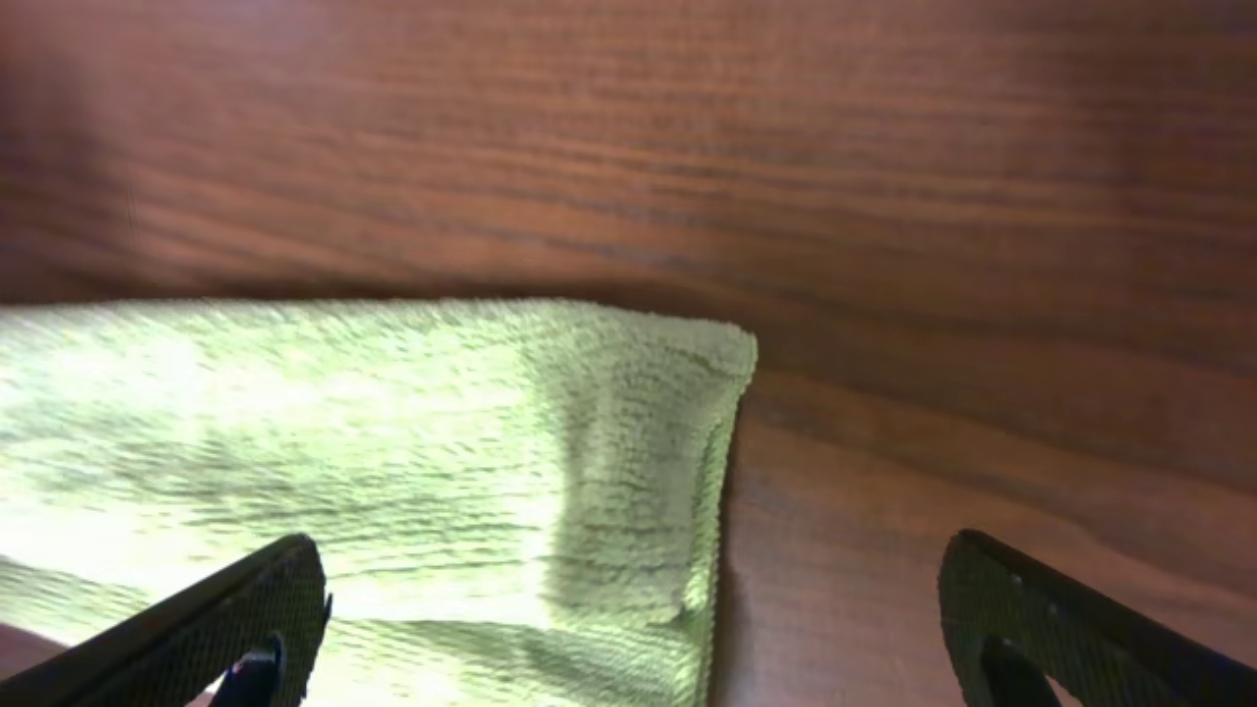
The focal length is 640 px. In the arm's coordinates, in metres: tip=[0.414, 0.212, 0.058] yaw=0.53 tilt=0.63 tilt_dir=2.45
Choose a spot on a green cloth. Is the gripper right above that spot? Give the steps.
Green cloth: pixel (482, 440)
Going straight down, the gripper lands at: (677, 539)
Error right in the picture ~ -0.047 m
Error up in the picture ~ 0.022 m
Picture right, in the arm's axes = (cos(yaw), sin(yaw)) = (cos(0.53), sin(0.53)) = (0.863, 0.506)
Picture up, in the arm's axes = (-sin(yaw), cos(yaw)) = (-0.506, 0.863)
Move = error right * picture right + error up * picture up = -0.047 * (0.863, 0.506) + 0.022 * (-0.506, 0.863) = (-0.052, -0.005) m
Target = tip + move = (0.414, 0.212) + (-0.052, -0.005) = (0.362, 0.207) m
Length of the move = sqrt((-0.052)**2 + (-0.005)**2) = 0.052 m
Lined up (within 0.02 m)? 0.052 >= 0.02, so no
